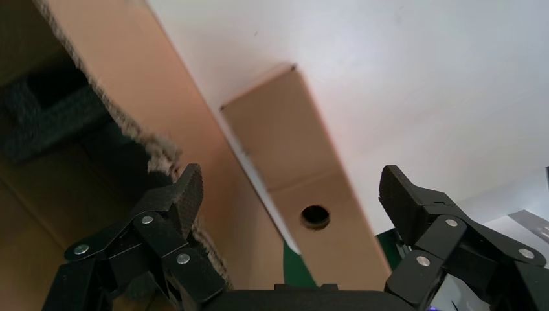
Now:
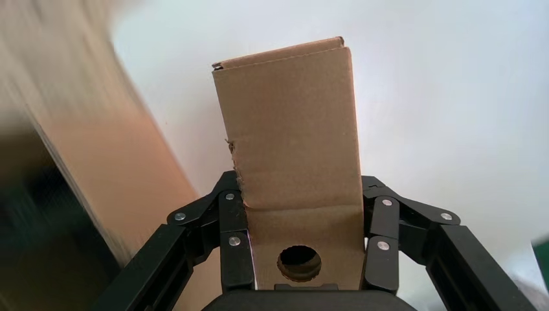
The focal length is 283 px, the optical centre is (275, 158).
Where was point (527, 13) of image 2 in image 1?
out of view
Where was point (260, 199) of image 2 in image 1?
moved
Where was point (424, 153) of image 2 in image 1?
[460, 41]
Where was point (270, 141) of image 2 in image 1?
moved
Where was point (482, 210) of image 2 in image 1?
[516, 111]
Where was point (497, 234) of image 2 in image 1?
[527, 139]
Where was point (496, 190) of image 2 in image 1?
[538, 88]
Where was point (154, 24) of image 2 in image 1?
out of view
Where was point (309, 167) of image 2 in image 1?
moved
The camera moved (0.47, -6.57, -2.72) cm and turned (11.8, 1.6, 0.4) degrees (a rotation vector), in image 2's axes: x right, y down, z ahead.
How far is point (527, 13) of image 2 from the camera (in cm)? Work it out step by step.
Match in image 1: out of view, so can't triangulate
Depth ≈ 35.9 cm
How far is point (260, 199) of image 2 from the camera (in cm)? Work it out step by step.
Match in image 1: it moved, so can't triangulate
Depth ≈ 12.5 cm
